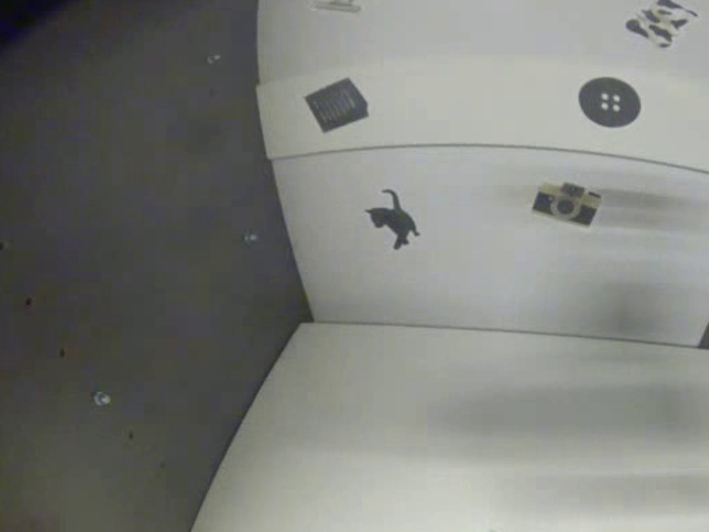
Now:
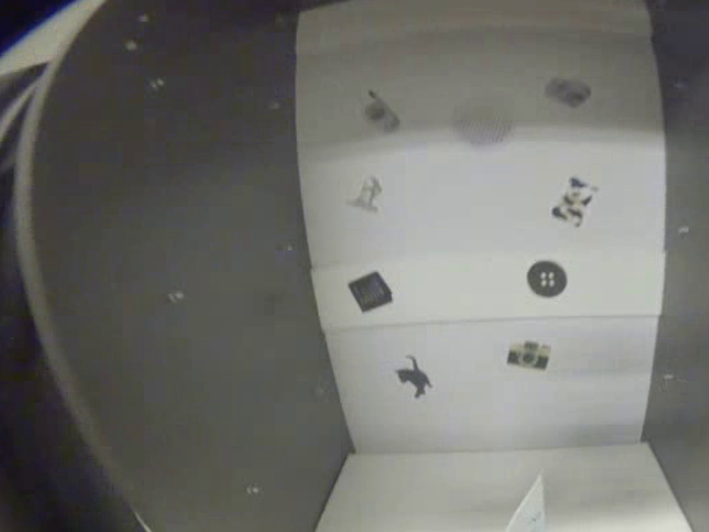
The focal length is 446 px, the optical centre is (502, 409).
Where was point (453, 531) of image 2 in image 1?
[430, 453]
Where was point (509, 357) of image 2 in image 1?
[537, 202]
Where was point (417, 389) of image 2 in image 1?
[396, 237]
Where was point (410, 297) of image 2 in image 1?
[395, 110]
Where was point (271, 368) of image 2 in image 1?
[167, 210]
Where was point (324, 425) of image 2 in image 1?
[264, 284]
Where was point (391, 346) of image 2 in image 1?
[362, 176]
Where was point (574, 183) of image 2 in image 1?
[663, 0]
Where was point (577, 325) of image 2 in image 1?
[644, 173]
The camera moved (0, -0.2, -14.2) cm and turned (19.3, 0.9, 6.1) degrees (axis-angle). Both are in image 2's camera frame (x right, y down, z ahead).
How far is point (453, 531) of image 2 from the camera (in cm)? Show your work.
Match in image 1: (430, 453)
Lens distortion: too large to triangulate
Estimated depth ~ 38.1 cm
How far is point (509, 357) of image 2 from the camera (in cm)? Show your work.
Match in image 1: (537, 202)
Lens distortion: too large to triangulate
Estimated depth ~ 46.8 cm
